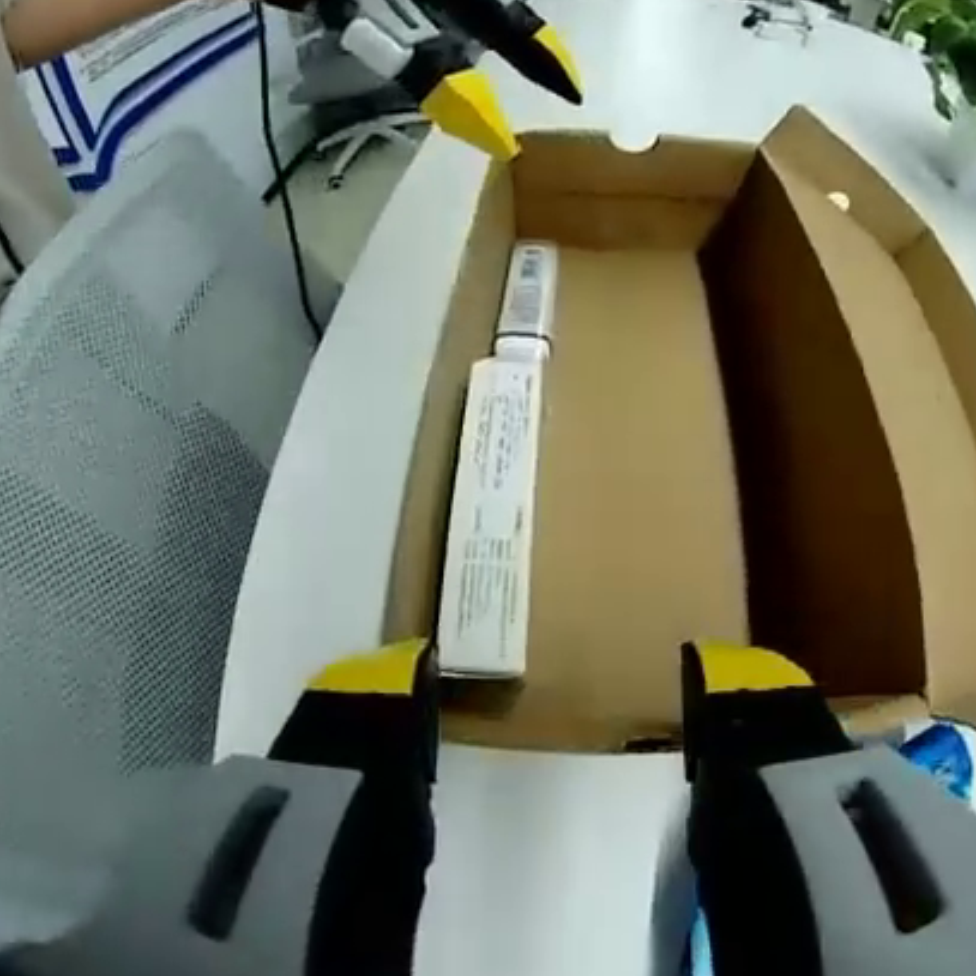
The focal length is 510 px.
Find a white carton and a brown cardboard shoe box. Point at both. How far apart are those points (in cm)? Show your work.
White carton: pixel (485, 595), depth ≈ 14.8 cm
Brown cardboard shoe box: pixel (792, 468), depth ≈ 20.9 cm
Offset across the image ≈ 13.1 cm
Depth offset = 20.9 - 14.8 = 6.1 cm
Straight-line distance = √(offset across the image² + depth offset²) = √(13.1² + 6.1²) = 14.5 cm
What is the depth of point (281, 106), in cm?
164.3
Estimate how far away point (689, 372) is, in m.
0.267
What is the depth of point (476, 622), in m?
0.144
